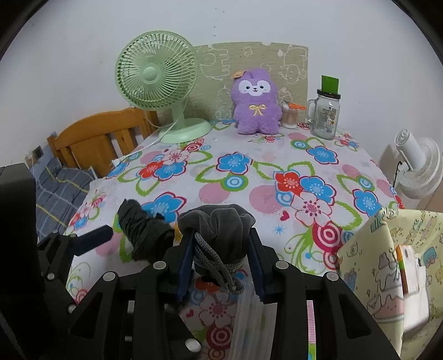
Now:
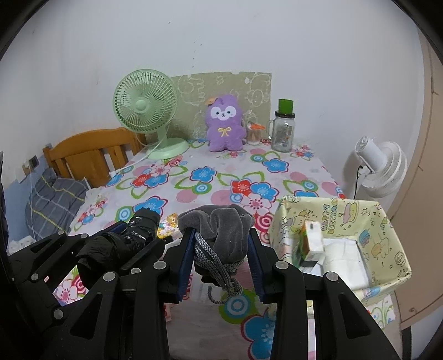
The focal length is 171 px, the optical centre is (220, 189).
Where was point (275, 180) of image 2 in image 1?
[327, 175]
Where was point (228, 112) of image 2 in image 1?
[261, 87]
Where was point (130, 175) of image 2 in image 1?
[137, 163]
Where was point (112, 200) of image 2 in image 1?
[112, 197]
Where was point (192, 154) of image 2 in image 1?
[217, 137]
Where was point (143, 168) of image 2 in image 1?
[154, 154]
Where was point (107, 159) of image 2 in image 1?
[115, 145]
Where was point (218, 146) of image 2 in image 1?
[249, 128]
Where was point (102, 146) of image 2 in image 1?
[109, 131]
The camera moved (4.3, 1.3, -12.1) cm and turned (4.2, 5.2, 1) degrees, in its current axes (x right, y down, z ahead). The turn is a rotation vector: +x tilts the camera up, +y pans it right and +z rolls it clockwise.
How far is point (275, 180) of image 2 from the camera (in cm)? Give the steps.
In image 1: (327, 175)
Lens distortion: too large to triangulate
Depth ≈ 43.4 cm
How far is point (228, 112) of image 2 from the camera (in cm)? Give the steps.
In image 1: (261, 87)
Lens distortion: too large to triangulate
Depth ≈ 56.2 cm
